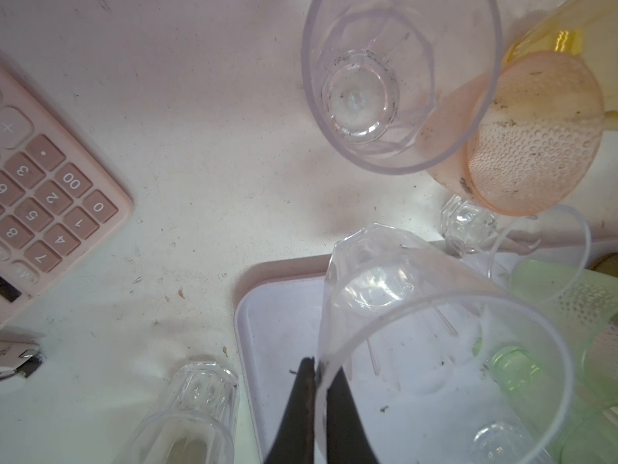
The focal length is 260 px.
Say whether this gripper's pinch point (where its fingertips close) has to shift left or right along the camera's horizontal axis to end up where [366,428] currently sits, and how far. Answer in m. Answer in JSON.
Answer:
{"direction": "right", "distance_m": 0.021}

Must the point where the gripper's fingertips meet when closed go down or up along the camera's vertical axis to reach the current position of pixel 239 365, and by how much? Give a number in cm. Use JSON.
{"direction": "down", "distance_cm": 6.7}

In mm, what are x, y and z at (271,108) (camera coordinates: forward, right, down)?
(186, -26, -83)

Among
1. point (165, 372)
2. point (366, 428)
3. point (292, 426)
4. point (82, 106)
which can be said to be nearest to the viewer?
point (292, 426)

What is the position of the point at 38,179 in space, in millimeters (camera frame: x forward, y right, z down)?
(177, -178, -32)

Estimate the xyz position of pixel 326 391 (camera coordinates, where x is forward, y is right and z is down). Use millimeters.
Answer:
(76, 5, 44)

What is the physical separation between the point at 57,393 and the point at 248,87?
299mm

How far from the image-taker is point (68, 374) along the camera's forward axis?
23.7cm

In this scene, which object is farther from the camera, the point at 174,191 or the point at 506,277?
the point at 506,277

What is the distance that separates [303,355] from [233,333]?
0.216 ft

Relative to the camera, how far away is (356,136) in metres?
0.19

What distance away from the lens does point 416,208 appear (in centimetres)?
21.0

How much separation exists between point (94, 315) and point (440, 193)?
0.30 metres

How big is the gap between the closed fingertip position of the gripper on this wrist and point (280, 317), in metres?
0.14

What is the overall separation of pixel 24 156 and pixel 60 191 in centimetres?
2.7

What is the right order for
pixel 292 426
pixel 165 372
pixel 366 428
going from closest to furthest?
pixel 292 426
pixel 366 428
pixel 165 372

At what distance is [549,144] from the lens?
5.74 inches

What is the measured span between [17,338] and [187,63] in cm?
25.2

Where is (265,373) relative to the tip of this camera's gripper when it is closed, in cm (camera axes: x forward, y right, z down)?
(15.0, -4.3, 7.4)

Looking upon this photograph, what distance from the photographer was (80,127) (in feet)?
0.61

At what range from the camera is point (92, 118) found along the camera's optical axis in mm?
184

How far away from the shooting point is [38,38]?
0.17 metres

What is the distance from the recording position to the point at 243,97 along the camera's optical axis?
0.18 meters

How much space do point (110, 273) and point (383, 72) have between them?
0.837 feet

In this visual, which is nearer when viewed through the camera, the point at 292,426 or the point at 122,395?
the point at 292,426

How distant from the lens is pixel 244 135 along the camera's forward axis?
19.0 cm

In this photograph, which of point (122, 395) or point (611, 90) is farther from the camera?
point (122, 395)
